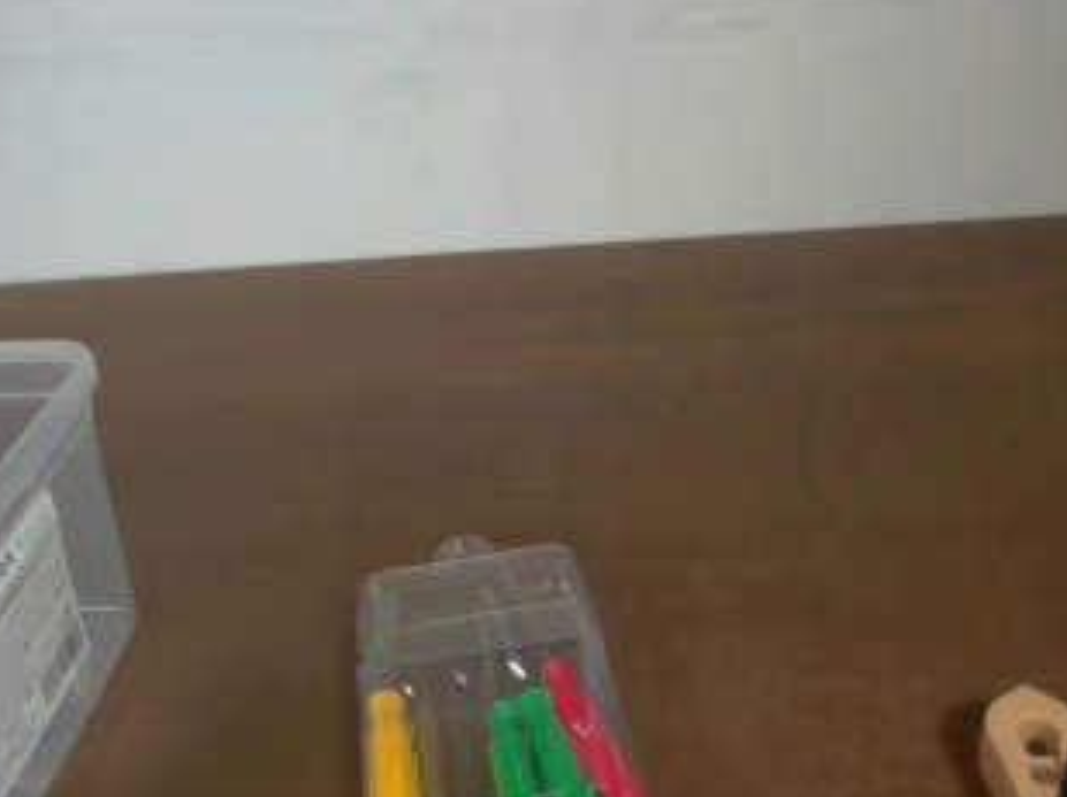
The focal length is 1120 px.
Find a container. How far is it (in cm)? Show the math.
Location: (502, 778)
Opposite edges: (360, 733), (615, 687)
Size in the image = sqrt((615 - 360)^2 + (733 - 687)^2) = 259 px
True size: about 7.2 cm
Distance from the camera = focal length * true size / size in the image = 1120 * 7.2 / 259 = 31.1 cm
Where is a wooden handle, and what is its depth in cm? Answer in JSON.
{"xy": [1030, 726], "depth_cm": 28.9}
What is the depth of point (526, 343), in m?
0.53
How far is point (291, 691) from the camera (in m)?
0.34
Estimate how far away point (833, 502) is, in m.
0.40
